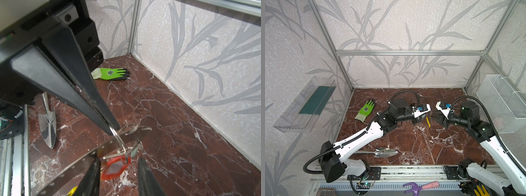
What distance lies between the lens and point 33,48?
65 millimetres

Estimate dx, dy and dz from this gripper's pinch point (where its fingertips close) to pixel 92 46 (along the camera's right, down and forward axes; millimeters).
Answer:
(-31, -105, 27)

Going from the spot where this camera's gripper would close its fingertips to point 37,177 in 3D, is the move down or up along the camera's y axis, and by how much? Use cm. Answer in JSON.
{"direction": "down", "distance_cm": 17.5}

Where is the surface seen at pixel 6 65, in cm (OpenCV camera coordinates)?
(-8.1, -2.0, 6.2)

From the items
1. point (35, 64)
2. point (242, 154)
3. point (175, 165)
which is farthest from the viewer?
point (242, 154)

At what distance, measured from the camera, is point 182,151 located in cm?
44.6

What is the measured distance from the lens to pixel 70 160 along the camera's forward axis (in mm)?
347

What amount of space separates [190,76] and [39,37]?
65.5 centimetres

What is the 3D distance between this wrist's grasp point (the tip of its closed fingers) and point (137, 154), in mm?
344

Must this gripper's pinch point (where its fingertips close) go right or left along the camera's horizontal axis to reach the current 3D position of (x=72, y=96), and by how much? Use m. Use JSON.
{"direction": "left", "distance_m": 0.027}

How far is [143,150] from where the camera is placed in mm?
417

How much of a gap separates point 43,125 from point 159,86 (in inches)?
23.55

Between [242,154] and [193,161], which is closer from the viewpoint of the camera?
[193,161]

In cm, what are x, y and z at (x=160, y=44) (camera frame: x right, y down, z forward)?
(17.6, -30.1, 69.5)

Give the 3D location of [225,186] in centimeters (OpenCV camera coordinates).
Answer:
(30.7, 27.2, 39.8)

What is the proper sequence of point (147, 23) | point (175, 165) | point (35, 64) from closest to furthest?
point (35, 64) < point (175, 165) < point (147, 23)

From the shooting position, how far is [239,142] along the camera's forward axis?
51.7 centimetres

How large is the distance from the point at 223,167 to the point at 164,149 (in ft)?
0.701

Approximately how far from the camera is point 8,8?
62 millimetres

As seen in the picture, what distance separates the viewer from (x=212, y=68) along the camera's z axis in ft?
1.717

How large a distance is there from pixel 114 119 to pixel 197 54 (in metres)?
0.607

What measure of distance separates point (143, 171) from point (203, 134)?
0.545 meters

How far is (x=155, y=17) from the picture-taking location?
66.4 cm

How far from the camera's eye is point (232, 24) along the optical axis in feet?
1.440

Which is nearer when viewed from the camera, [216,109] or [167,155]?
[167,155]

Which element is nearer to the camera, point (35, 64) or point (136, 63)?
point (35, 64)

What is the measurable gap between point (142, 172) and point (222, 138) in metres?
0.593
